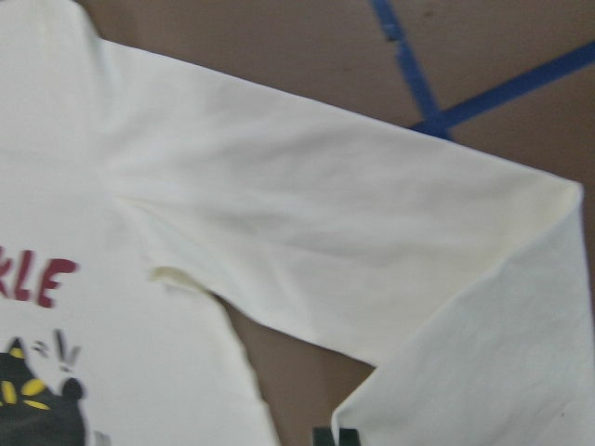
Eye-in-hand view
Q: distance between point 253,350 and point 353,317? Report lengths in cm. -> Around 7.3 cm, point to point.
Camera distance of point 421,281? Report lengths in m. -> Point 421,281 sits about 0.246 m away.
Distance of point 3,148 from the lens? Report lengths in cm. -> The depth is 34.6 cm.
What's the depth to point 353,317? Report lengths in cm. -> 26.1 cm.
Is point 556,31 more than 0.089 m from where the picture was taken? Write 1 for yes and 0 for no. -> 1
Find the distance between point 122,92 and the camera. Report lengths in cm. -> Roughly 30.4 cm.
